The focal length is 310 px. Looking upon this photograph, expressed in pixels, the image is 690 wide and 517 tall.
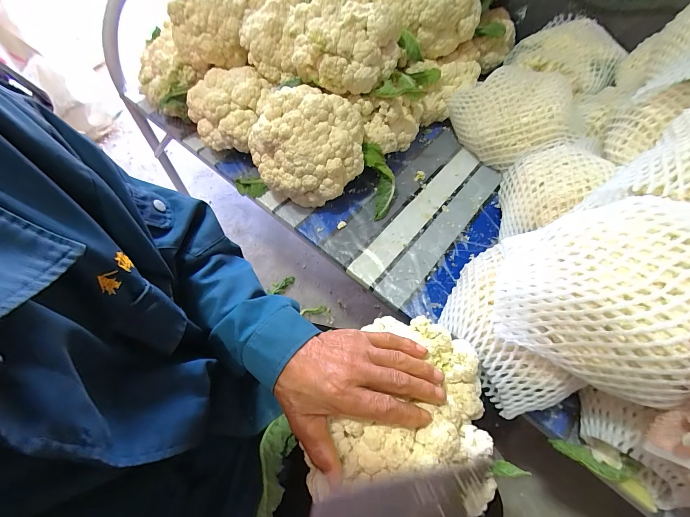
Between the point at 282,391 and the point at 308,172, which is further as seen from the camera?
the point at 308,172

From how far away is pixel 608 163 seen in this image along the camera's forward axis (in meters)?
0.46

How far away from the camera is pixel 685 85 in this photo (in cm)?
39.6

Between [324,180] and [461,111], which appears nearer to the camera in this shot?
[324,180]

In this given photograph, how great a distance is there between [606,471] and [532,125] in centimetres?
50.4

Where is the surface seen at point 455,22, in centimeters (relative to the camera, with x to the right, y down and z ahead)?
(19.5, -41.9, 55.7)

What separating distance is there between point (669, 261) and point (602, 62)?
56.3 centimetres

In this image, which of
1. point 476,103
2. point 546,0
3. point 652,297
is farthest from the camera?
point 546,0

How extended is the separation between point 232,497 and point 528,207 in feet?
1.77

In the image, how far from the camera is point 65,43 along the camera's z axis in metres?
1.08

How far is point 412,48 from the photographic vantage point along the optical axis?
1.828 ft

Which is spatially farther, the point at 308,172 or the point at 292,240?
the point at 292,240

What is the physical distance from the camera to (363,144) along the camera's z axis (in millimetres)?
551

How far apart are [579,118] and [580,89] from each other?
0.355 feet

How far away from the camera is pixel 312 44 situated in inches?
18.45

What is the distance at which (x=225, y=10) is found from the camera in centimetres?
54.0

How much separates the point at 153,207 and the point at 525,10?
2.872 ft

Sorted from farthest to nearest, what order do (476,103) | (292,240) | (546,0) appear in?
(292,240) → (546,0) → (476,103)

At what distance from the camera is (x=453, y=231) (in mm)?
546

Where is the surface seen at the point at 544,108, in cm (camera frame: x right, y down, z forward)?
(33.6, -25.3, 53.1)

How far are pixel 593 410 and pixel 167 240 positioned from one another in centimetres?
51.2

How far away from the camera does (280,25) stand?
1.711ft

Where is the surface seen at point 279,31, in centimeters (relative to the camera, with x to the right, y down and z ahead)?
(-11.1, -38.2, 52.9)
